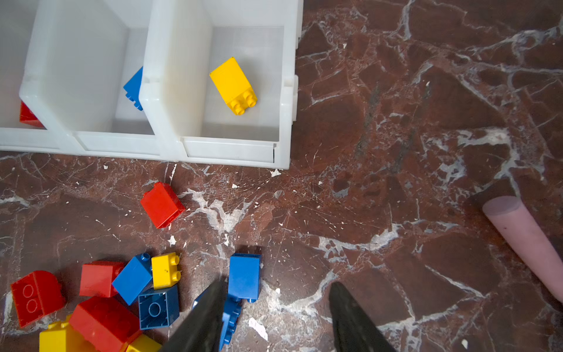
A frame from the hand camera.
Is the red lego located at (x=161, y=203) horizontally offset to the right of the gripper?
Nope

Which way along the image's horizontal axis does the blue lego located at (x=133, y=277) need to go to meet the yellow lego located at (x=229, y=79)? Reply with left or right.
right

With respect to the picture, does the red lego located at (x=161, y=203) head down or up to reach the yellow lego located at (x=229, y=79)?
up

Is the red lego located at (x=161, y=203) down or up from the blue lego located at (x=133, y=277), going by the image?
up

